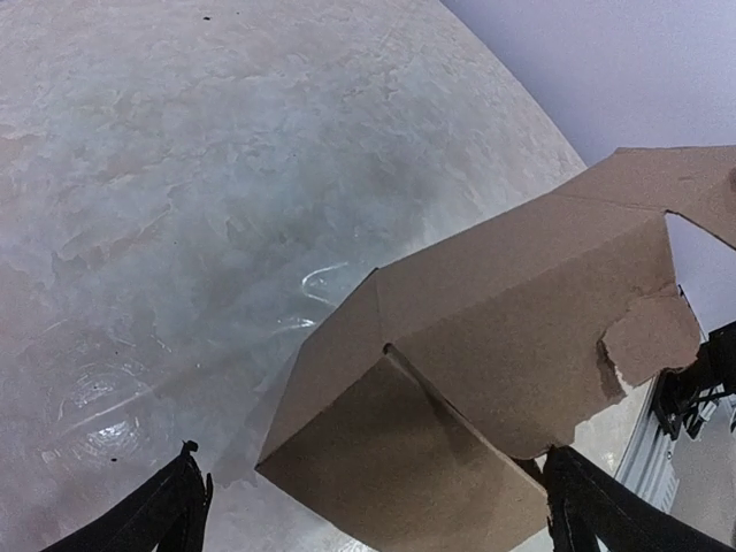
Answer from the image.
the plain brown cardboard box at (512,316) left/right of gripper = Right
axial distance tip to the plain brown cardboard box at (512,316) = 3.0cm
